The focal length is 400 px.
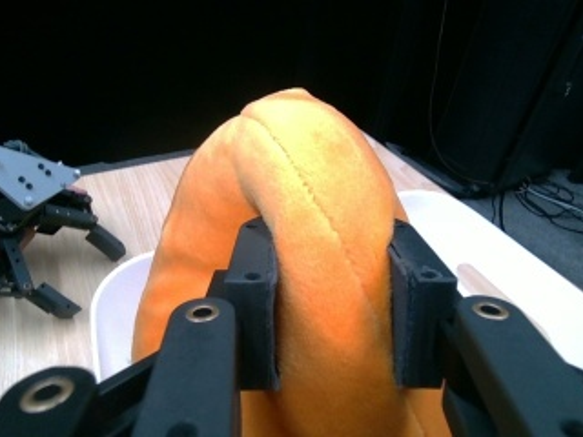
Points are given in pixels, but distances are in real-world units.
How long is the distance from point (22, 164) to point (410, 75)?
1.398 m

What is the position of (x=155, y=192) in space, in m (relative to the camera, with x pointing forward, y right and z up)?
(0.505, -0.173, 0.034)

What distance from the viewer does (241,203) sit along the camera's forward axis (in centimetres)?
9.6

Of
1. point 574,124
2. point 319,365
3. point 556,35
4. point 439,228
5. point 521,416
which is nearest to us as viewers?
point 521,416

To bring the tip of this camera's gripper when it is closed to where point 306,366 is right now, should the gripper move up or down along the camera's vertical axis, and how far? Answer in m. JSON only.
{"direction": "down", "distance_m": 0.023}

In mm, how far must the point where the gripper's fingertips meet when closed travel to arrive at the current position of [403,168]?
535

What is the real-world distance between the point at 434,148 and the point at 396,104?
252mm

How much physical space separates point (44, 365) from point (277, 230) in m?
0.330

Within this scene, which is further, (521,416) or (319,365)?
(319,365)

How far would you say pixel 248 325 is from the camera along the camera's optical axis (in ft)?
0.235

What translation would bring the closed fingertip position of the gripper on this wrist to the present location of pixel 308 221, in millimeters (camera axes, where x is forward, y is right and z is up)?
(-30, -5, 6)

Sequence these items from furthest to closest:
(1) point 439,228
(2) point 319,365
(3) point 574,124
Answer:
(3) point 574,124 → (1) point 439,228 → (2) point 319,365

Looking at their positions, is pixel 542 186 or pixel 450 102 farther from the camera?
pixel 542 186

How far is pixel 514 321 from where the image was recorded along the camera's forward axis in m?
0.065

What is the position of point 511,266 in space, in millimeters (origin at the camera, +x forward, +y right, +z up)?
(265, 148, -32)

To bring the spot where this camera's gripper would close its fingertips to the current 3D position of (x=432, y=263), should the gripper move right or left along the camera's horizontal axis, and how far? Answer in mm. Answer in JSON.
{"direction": "right", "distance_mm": 19}

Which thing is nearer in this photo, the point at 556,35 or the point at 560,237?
the point at 556,35

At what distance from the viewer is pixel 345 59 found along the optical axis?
1290mm

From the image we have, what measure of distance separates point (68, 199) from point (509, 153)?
156.7 cm

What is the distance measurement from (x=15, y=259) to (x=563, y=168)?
7.222ft

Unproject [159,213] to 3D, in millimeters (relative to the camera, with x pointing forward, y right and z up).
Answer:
(474, -158, 6)

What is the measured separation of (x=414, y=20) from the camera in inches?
50.60

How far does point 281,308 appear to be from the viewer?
0.081 metres

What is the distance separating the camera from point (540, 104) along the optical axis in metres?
1.365

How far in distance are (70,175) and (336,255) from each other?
0.328m

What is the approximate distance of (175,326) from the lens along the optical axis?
0.209 feet

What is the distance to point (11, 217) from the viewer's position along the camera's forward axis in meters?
0.324
